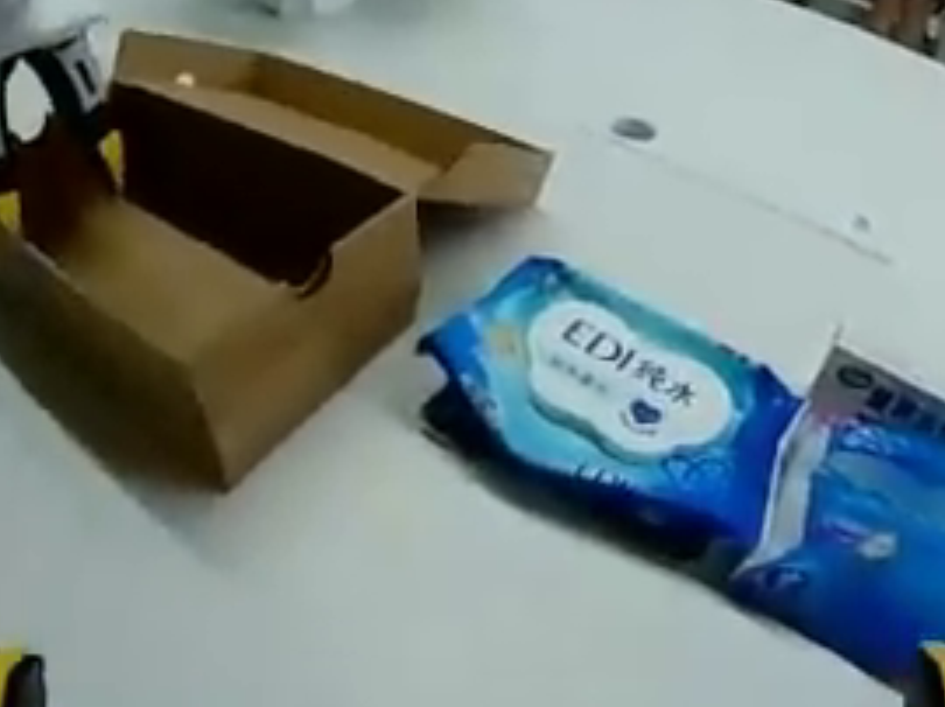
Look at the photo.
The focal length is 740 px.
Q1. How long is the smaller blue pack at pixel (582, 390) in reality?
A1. 0.174 m

